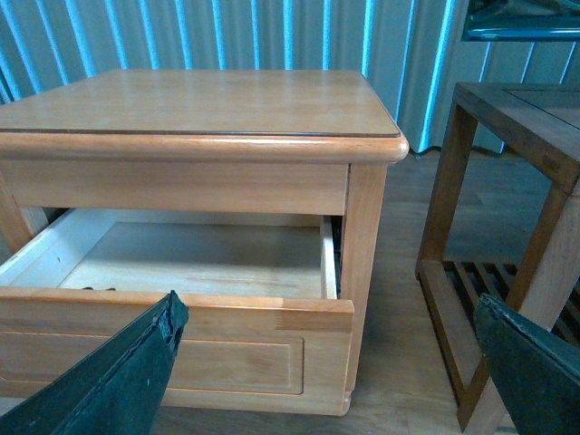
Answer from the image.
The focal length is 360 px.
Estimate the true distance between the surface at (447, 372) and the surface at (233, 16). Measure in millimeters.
About 1463 mm apart.
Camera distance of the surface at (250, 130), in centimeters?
34.6 cm or so.
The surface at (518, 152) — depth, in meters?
About 0.445 m from the camera.
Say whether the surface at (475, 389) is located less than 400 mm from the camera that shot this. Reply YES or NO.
NO
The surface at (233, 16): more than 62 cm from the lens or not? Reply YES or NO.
YES
